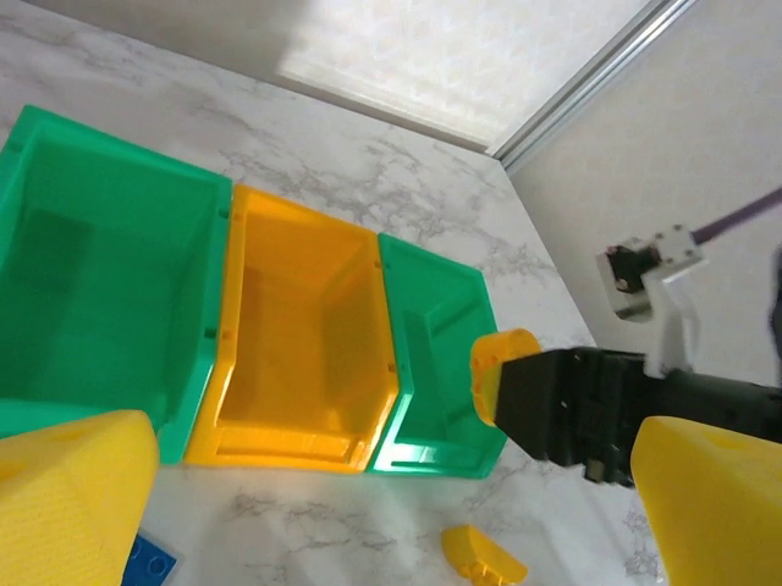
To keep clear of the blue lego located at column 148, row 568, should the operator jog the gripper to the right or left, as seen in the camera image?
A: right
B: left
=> A
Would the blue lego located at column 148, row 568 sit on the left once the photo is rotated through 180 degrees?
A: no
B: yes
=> A
